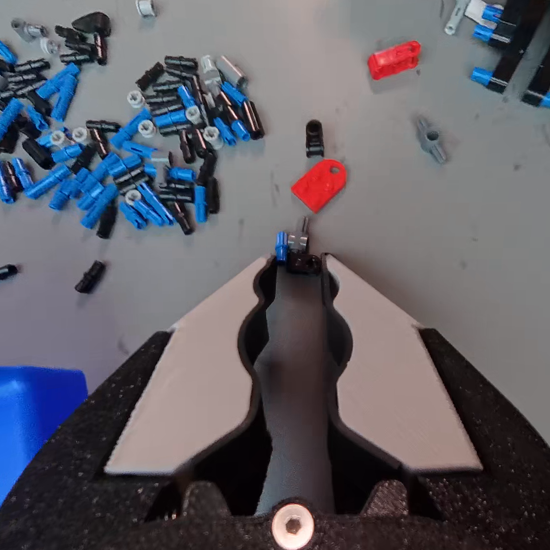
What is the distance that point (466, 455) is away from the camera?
6.1 cm

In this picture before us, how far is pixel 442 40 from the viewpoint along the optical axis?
0.559ft

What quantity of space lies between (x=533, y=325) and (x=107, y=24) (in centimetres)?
25.2

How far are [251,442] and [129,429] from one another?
24mm

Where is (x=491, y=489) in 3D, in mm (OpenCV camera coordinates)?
(37, 36, 55)

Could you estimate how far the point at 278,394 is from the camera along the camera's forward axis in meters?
0.145

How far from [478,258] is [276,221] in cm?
8.8

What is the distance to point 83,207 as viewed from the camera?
7.13 inches

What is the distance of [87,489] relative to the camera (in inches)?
2.40

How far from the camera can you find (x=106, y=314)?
6.67 inches

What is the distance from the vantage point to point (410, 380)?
7.7 centimetres

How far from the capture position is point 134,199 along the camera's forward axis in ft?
0.590

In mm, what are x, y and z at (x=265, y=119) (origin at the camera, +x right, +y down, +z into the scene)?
(-3, -74, 179)

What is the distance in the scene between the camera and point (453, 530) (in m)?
0.047

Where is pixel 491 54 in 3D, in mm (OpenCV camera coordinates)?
(101, -101, 163)
